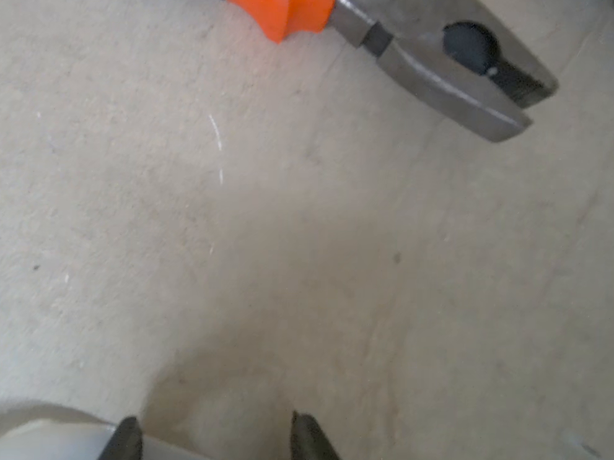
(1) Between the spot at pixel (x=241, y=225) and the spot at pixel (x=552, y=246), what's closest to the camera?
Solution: The spot at pixel (x=241, y=225)
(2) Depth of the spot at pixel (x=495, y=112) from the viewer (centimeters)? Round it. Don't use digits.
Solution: Eleven centimetres
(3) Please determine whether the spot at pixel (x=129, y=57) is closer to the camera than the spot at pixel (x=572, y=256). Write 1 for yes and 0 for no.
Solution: 1
